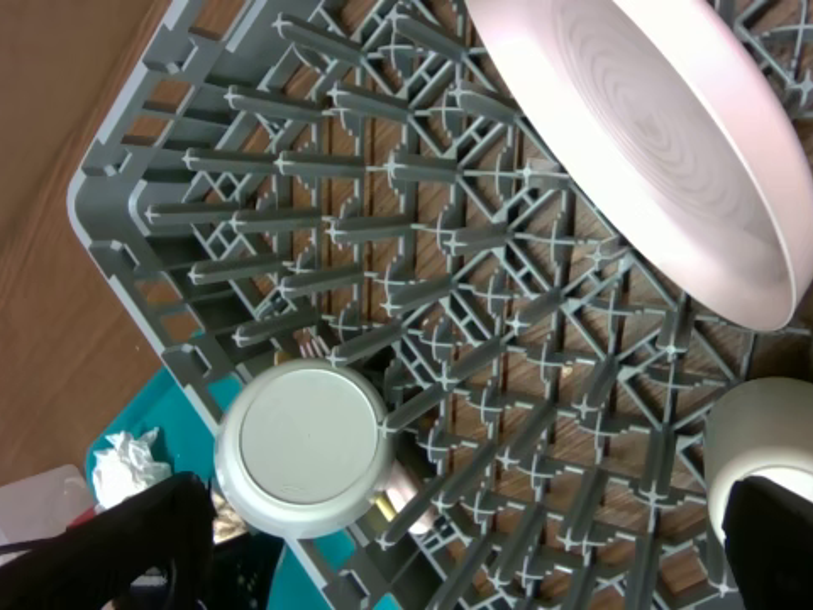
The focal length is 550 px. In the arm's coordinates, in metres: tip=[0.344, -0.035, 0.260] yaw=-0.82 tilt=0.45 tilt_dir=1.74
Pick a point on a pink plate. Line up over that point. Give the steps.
Pink plate: at (651, 107)
Spot straight below the gripper: (633, 286)
Gap right in the image: about 0.009 m
Gap up in the image: about 0.096 m
Image right, in the arm's axes = (cos(yaw), sin(yaw)) = (cos(-0.82), sin(-0.82)) = (0.682, -0.731)
Image up, in the arm's axes = (-sin(yaw), cos(yaw)) = (0.731, 0.682)
Move = gap right * image right + gap up * image up = 0.009 * (0.682, -0.731) + 0.096 * (0.731, 0.682) = (0.076, 0.059) m
New position = tip + move = (0.344, -0.035) + (0.076, 0.059) = (0.420, 0.024) m
Distance to move = sqrt(0.076^2 + 0.059^2) = 0.096 m
Lined up before the move (within 0.02 m)? 0.096 >= 0.02, so no
